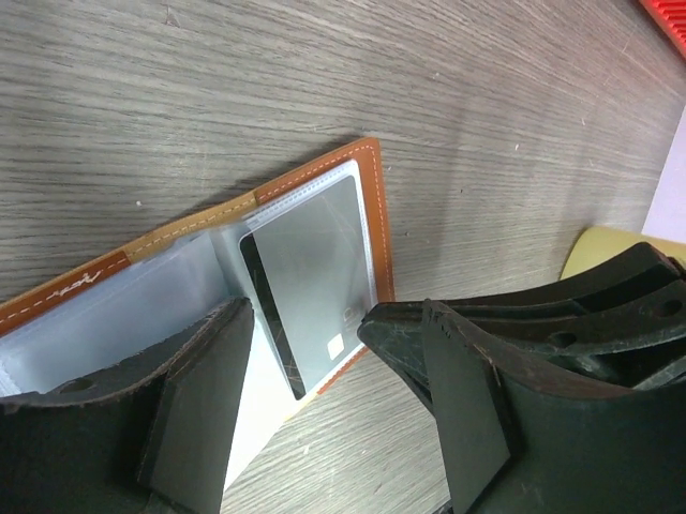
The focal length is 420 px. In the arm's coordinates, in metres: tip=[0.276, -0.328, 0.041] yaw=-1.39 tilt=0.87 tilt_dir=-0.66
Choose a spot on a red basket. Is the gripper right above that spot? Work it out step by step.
Red basket: at (668, 18)
Going straight down, the gripper lands at: (301, 294)
Offset right in the picture ≈ 0.315 m
Offset up in the picture ≈ 0.131 m
Picture right, in the arm's axes = (cos(yaw), sin(yaw)) = (cos(-1.39), sin(-1.39)) = (0.180, -0.984)
Picture up, in the arm's axes = (-sin(yaw), cos(yaw)) = (0.984, 0.180)
Move = offset right × picture right + offset up × picture up = 0.315 × (0.180, -0.984) + 0.131 × (0.984, 0.180) = (0.186, -0.286) m
Goal = tip + move = (0.276, -0.328) + (0.186, -0.286) = (0.462, -0.614) m
Length of the move = √(0.186² + (-0.286)²) = 0.341 m
Lined up (within 0.02 m)? 0.341 ≥ 0.02, so no
